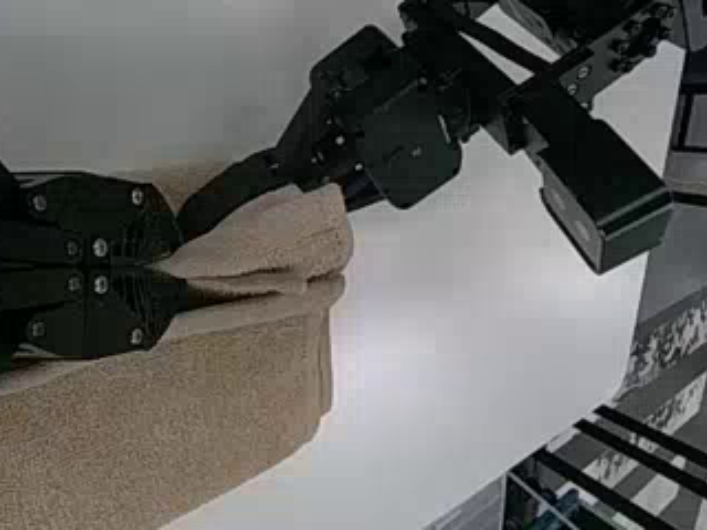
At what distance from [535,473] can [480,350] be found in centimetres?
231.6

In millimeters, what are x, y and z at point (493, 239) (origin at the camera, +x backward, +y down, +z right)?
(-461, -24, 134)

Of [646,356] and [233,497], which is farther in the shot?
[646,356]

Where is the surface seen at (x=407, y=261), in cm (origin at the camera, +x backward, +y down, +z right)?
(-40.2, -0.3, 4.5)

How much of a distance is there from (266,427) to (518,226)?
0.31 meters

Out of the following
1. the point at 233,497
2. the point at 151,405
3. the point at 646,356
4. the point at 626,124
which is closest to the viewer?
the point at 151,405

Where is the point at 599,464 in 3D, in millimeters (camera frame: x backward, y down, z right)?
(-3012, 1252, 1542)

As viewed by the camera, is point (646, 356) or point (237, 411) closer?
point (237, 411)

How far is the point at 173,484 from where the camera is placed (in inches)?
11.34

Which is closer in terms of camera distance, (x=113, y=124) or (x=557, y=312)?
(x=113, y=124)

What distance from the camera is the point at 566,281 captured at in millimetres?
558

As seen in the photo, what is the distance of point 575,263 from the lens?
559 millimetres

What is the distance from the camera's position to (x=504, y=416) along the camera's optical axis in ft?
1.81

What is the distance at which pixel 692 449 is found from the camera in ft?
5.69

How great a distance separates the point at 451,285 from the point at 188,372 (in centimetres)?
25.2

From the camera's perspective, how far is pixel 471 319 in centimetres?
47.2

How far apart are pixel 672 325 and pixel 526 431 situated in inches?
124.92

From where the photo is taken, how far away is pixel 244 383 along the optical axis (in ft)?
1.00

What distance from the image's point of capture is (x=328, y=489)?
41.4 cm

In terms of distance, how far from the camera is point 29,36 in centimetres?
21.9

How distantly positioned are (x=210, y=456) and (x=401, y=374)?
0.19 metres

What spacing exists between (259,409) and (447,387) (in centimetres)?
22.3

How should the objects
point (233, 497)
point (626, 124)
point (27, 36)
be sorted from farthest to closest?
point (626, 124)
point (233, 497)
point (27, 36)
